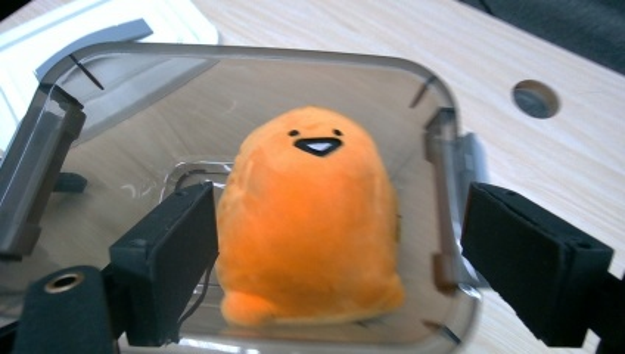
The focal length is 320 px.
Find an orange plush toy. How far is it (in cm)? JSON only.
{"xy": [307, 210], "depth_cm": 16.3}
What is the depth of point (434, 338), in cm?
14.0
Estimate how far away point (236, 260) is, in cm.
16.6
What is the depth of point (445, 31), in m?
0.373
